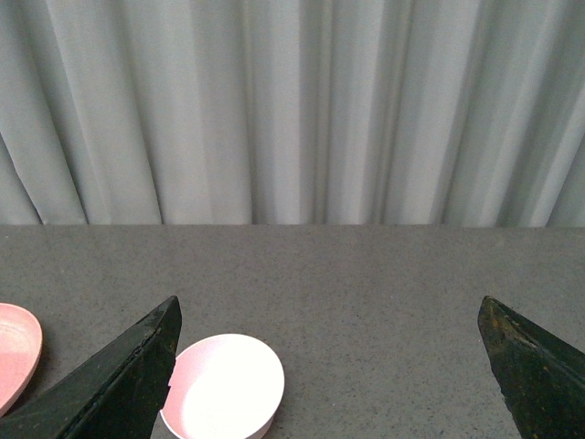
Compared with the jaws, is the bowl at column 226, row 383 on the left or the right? left
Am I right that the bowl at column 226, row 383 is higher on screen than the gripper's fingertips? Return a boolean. false
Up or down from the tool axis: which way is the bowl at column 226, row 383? down
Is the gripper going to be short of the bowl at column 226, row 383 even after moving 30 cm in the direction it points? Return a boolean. false
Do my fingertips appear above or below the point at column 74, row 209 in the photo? below
